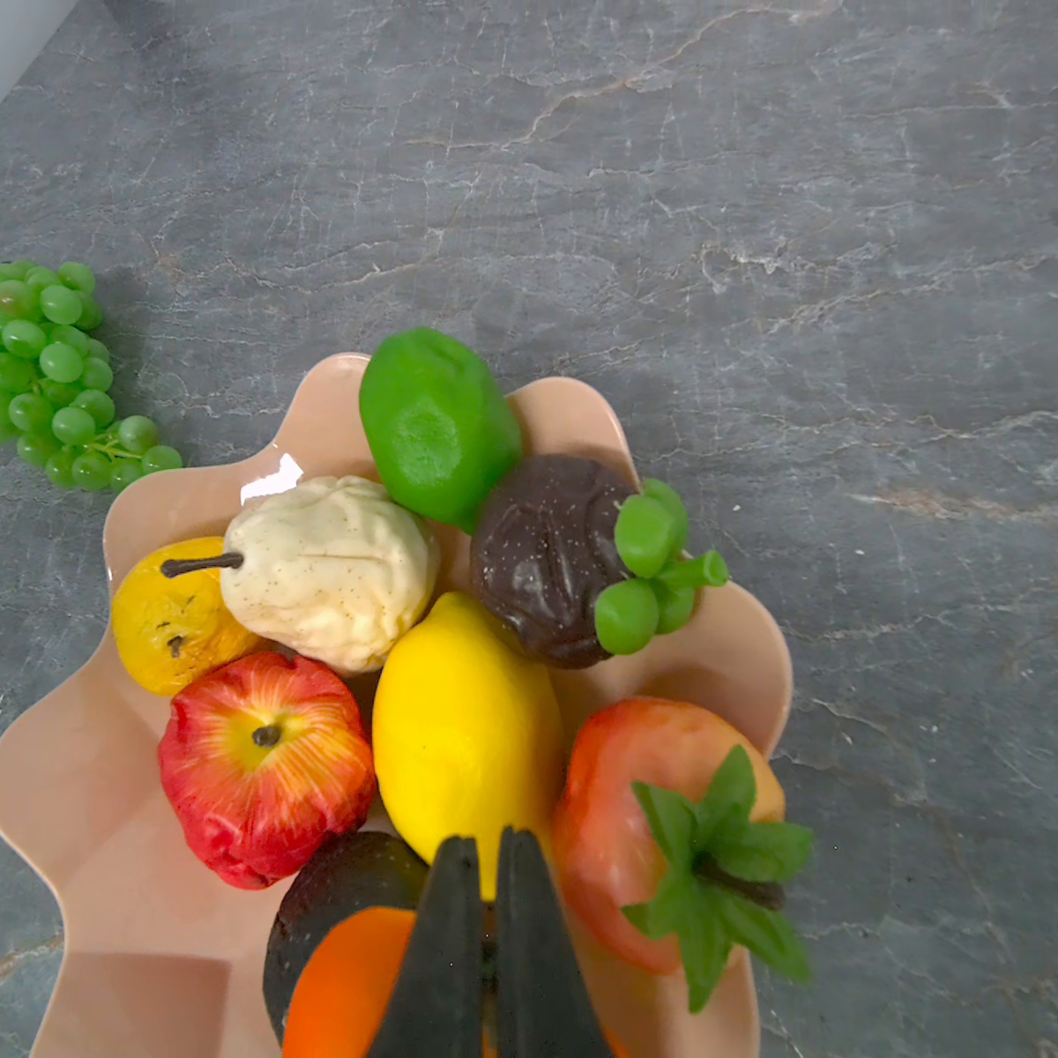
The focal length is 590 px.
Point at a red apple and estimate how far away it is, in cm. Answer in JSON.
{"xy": [266, 764], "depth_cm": 17.6}
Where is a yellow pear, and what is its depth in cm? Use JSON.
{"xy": [169, 628], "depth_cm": 18.5}
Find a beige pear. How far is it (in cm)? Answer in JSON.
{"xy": [328, 570], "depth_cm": 17.6}
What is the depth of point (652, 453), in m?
0.261
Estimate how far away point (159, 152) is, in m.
0.420
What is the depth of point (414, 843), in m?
0.176
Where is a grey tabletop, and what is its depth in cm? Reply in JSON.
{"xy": [941, 275], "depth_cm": 26.1}
